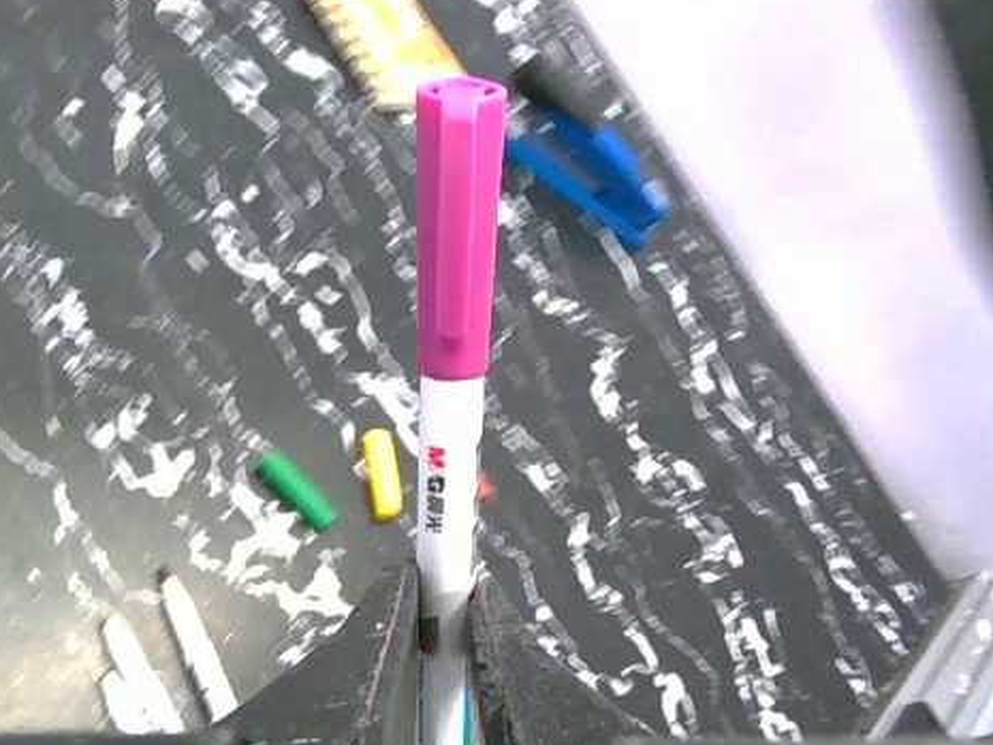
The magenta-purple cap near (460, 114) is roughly 1 cm across.
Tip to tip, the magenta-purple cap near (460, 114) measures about 4 cm.
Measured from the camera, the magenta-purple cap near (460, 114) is 11 cm away.
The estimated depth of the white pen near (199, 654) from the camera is 32 cm.
